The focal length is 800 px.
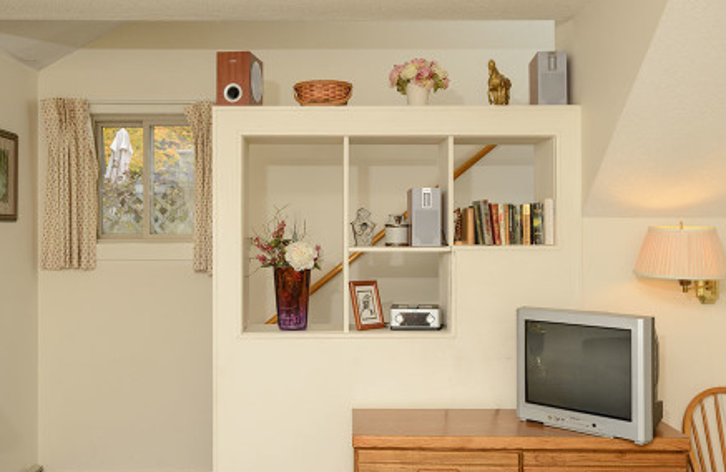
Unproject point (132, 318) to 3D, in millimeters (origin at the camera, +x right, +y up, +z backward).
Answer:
(-1296, -461, -4463)

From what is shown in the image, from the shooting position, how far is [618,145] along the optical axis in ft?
9.79

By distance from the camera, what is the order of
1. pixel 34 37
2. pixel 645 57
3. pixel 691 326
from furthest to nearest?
pixel 34 37 > pixel 691 326 > pixel 645 57

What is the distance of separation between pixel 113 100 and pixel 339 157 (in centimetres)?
129

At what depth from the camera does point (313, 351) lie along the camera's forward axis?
10.6 ft

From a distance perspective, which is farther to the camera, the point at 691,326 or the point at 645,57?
the point at 691,326

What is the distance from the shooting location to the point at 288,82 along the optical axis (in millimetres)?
4337

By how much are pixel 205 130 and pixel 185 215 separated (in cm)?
52

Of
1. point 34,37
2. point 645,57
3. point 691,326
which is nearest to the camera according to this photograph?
point 645,57

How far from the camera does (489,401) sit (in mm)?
3283

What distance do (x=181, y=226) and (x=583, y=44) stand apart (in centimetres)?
241

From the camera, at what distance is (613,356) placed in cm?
285

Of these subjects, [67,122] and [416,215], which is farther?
[67,122]

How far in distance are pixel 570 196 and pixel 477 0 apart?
866 mm

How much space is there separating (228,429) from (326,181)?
1.63 m

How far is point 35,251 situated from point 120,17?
163cm

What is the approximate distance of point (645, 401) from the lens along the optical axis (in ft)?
9.10

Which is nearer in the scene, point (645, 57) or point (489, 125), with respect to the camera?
point (645, 57)

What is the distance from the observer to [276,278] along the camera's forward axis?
3.30 m

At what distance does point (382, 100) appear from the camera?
4.37 m

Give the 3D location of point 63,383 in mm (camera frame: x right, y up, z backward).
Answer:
(-1681, -826, -4457)

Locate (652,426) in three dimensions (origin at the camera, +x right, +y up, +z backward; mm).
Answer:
(987, -651, -2805)

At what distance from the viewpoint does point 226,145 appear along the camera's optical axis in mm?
3229
